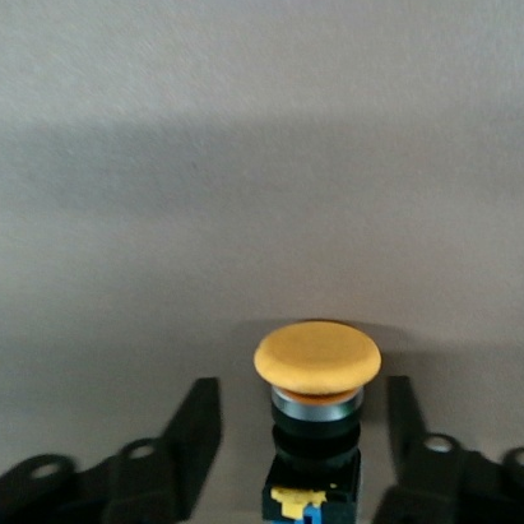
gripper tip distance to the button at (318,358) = 3.2 cm.
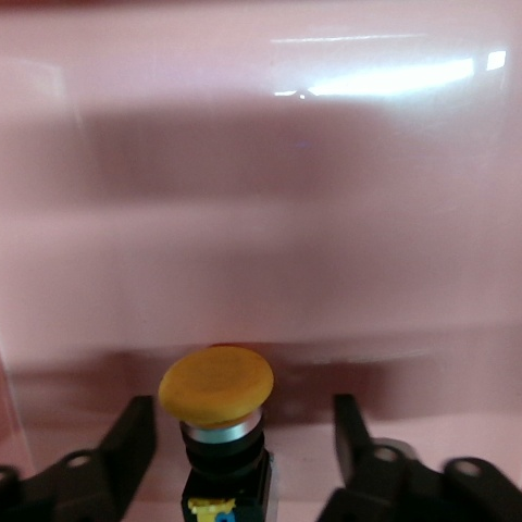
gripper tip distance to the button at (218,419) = 3.1 cm.
